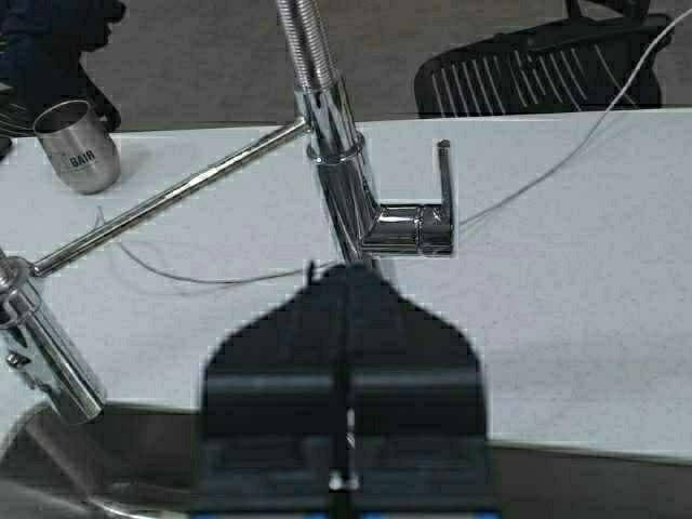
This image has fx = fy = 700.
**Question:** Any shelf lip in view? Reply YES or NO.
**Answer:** NO

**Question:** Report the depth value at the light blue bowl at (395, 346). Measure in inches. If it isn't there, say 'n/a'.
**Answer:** n/a

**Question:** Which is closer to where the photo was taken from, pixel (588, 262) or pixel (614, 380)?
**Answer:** pixel (614, 380)

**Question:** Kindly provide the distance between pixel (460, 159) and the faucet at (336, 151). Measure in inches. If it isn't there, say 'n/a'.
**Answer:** about 16.8 in

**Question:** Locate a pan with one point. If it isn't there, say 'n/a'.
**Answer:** n/a

